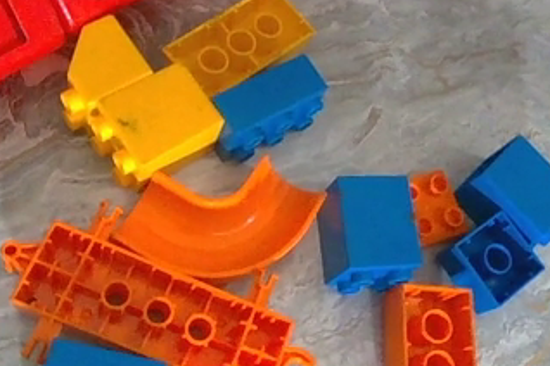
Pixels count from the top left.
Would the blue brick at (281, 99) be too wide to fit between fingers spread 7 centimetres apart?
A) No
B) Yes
A
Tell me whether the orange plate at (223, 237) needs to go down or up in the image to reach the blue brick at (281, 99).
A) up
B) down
A
